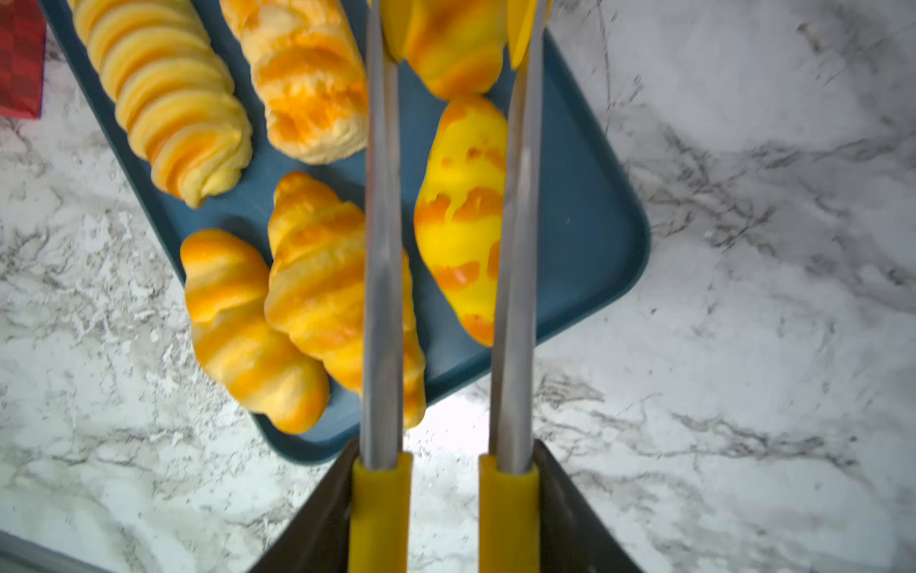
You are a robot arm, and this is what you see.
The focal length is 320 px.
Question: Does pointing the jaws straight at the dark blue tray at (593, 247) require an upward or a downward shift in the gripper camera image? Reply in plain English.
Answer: Up from the camera's view.

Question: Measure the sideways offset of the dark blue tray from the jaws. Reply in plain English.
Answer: Roughly 87 millimeters right for the dark blue tray.

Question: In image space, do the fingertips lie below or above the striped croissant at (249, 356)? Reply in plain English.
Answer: The fingertips appear below the striped croissant at (249, 356) in the picture.

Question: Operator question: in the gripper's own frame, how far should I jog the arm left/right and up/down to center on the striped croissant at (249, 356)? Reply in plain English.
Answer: It's 113 millimeters left and 30 millimeters down in the gripper's frame.

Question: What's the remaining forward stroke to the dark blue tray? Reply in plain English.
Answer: 119 millimeters forward.

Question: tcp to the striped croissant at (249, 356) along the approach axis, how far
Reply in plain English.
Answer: 80 millimeters along the approach axis.

